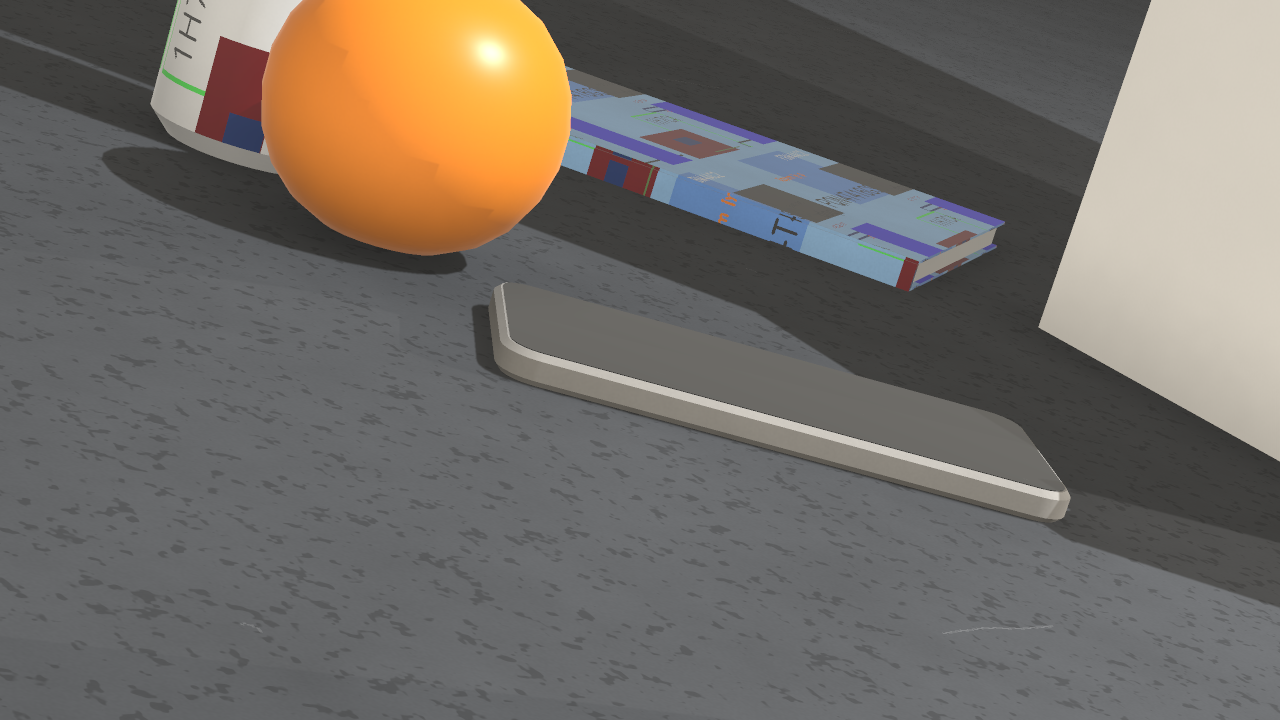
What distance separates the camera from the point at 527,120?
721 millimetres

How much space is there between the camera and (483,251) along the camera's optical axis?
78.4 centimetres

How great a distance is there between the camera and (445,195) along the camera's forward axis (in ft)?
2.352

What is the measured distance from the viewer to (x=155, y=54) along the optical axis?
922 mm

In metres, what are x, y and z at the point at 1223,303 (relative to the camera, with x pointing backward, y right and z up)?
(-0.860, 0.180, 0.017)

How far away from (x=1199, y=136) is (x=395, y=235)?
28.4 cm

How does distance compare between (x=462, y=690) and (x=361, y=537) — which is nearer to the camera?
(x=462, y=690)

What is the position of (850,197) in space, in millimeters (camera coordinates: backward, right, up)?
(-1000, 75, 58)

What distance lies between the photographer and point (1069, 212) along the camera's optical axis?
1.207 meters

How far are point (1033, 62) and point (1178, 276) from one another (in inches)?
38.08

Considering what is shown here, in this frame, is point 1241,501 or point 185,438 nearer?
point 185,438

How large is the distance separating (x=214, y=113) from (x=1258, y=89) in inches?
12.53

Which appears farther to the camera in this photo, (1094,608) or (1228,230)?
(1228,230)

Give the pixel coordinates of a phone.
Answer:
(771, 401)

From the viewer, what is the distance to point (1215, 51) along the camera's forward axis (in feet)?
2.869

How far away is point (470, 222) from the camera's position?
72.7 centimetres

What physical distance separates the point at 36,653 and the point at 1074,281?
0.549 m

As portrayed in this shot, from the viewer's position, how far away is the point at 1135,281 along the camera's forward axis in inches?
35.10
